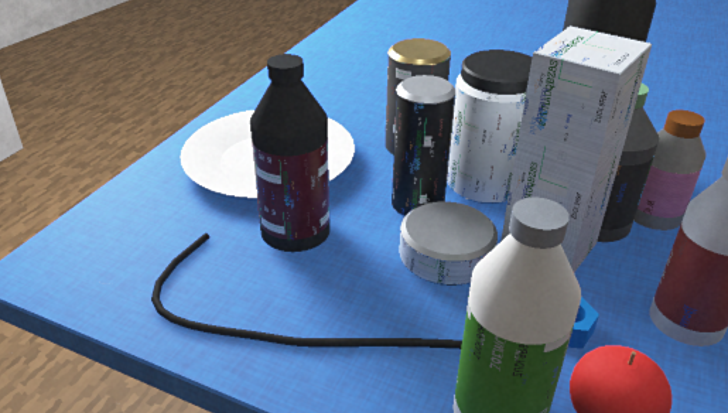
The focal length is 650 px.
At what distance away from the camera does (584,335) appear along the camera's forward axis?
1.654 ft

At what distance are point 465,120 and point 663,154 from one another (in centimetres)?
17.7

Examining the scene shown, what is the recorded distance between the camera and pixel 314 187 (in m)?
0.57

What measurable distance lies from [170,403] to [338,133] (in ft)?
2.59

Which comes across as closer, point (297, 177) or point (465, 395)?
point (465, 395)

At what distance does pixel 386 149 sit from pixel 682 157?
0.30 metres

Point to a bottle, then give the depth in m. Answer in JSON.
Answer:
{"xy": [673, 171], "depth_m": 0.601}

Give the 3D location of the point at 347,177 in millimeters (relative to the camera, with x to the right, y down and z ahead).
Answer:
(-19, -32, 706)

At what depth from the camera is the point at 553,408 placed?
467 millimetres

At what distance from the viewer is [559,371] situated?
407 mm

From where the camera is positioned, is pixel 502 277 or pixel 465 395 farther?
pixel 465 395

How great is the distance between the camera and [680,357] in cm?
50.9

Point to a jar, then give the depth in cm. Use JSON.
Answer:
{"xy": [486, 123], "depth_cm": 61.2}

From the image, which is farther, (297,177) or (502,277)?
(297,177)

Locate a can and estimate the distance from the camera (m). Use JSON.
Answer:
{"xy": [445, 242], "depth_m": 0.561}

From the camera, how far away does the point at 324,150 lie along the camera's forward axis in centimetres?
56.1

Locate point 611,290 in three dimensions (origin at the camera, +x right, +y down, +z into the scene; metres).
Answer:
(0.210, 0.072, 0.567)

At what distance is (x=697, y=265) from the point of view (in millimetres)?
483

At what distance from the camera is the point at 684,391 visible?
1.583ft

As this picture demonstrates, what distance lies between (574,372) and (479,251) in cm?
13.7
